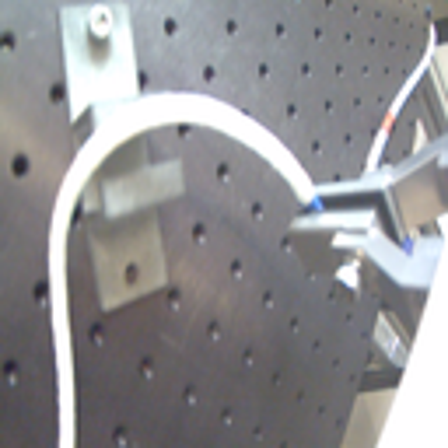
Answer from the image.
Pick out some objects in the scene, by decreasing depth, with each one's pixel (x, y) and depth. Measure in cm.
1. metal bracket: [99, 57]; 12.4 cm
2. metal screw: [99, 22]; 12.2 cm

